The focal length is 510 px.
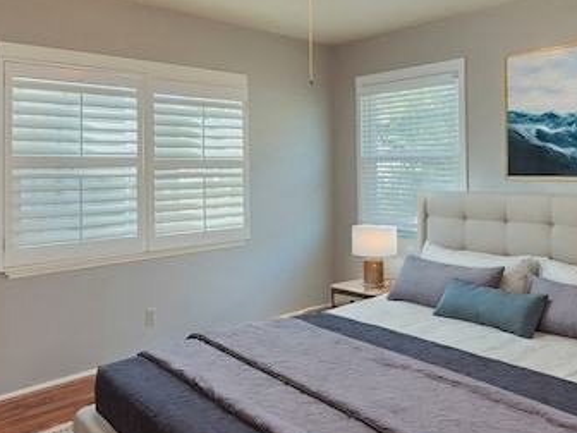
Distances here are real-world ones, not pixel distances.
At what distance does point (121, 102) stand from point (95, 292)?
1.36m

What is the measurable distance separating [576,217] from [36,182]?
11.4 feet

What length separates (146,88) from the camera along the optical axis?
11.8 feet

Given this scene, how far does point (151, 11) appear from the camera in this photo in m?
3.58

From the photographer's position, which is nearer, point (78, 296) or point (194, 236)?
point (78, 296)

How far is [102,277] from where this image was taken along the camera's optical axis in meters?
3.52

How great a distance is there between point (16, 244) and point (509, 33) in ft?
12.4

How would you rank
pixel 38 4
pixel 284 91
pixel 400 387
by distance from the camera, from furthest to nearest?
pixel 284 91
pixel 38 4
pixel 400 387

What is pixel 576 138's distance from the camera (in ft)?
12.1

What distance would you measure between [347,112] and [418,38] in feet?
3.14

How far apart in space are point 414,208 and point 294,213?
3.49ft

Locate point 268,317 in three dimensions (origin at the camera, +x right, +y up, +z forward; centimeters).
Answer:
(-21, -88, 468)

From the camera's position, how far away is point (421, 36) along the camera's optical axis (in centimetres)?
438

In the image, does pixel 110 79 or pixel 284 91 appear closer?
pixel 110 79

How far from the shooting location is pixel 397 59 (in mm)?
4558

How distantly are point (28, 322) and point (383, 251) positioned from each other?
8.79 ft

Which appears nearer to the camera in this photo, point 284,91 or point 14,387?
point 14,387

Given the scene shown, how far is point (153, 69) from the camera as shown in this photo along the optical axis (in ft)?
11.8

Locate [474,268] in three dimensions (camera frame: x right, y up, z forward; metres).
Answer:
(1.16, -0.31, 3.48)

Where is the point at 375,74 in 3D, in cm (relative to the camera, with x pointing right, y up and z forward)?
(78, 133, 472)

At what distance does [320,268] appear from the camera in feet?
17.0

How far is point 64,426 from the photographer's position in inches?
113

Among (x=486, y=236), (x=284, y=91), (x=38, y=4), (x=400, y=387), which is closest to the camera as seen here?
(x=400, y=387)
